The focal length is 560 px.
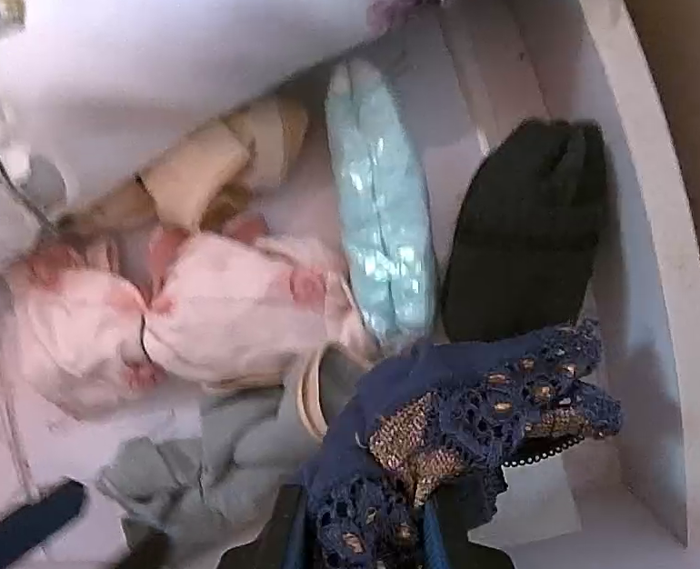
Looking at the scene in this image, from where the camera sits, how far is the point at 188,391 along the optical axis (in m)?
0.273

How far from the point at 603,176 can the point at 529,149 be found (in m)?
0.032

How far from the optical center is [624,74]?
187mm

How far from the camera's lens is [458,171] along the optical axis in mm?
263

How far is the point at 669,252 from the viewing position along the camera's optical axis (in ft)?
0.616

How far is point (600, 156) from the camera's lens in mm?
204

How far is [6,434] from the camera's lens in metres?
0.290

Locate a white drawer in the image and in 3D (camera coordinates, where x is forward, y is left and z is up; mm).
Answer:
(666, 228), at (188, -119, 24)

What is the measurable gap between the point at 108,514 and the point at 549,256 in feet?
0.913

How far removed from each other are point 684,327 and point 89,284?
26.2cm

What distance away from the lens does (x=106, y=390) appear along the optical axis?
0.837 feet

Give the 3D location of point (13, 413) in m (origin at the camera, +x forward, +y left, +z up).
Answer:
(0.289, 0.204, -0.073)

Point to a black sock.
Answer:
(530, 236)

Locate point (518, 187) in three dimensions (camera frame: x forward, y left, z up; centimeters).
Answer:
(20.7, -6.4, 3.8)

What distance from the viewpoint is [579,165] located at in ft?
0.658
